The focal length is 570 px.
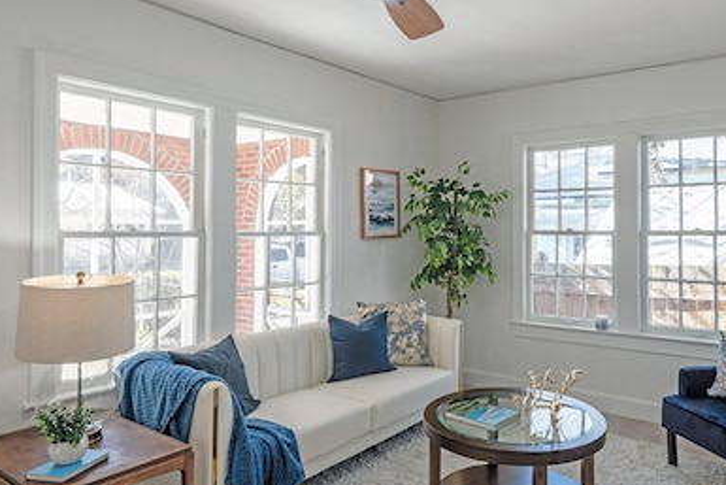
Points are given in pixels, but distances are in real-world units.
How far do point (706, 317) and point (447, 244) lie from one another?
6.58 ft

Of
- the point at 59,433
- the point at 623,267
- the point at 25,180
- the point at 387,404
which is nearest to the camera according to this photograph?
the point at 59,433

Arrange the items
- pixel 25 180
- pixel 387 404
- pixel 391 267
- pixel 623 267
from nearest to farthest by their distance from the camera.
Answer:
pixel 25 180 < pixel 387 404 < pixel 623 267 < pixel 391 267

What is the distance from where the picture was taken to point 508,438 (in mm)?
2567

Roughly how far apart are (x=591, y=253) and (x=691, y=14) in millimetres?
1978

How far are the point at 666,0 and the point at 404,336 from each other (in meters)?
2.68

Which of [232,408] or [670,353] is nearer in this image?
[232,408]

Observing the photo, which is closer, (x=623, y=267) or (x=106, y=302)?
(x=106, y=302)

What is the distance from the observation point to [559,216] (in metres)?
4.65

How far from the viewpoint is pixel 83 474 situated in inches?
90.5

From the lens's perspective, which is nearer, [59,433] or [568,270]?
[59,433]

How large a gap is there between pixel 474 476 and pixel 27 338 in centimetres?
224

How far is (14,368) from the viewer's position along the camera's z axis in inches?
114

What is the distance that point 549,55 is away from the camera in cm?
390

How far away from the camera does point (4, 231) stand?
2863 millimetres

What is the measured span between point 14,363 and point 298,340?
1485 millimetres

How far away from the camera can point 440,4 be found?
3126 mm

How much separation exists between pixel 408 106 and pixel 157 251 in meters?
2.58

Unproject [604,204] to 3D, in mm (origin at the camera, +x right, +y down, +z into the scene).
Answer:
(1936, -302, 4371)

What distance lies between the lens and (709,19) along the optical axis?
312 centimetres

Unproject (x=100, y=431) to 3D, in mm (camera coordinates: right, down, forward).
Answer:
(-1112, 815, 2676)

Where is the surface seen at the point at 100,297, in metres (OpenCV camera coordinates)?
(-1.08, 0.23, 2.59)

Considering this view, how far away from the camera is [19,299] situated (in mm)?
2758
